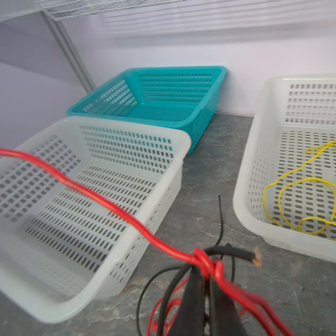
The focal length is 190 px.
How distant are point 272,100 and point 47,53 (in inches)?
28.04

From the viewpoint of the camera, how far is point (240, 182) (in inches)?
8.60

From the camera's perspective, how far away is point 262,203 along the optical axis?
0.269m

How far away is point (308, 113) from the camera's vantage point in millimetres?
358

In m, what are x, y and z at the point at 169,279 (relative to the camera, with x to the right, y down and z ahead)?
(0.006, 0.147, 0.275)

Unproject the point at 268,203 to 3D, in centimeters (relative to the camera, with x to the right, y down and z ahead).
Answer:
(16.7, 5.5, 28.8)

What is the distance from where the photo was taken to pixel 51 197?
0.466 m

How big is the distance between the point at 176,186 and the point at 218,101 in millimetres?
327

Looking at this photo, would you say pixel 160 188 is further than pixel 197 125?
No

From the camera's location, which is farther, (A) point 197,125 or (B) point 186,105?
(B) point 186,105

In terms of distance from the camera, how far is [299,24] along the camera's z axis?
1.072ft

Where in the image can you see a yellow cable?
(312, 180)

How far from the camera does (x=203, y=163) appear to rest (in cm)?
40.8

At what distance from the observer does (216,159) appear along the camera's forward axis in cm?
40.2

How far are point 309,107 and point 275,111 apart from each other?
0.231ft

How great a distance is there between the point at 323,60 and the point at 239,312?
46.4cm

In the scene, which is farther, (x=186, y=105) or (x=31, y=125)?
(x=31, y=125)

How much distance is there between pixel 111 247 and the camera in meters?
0.340
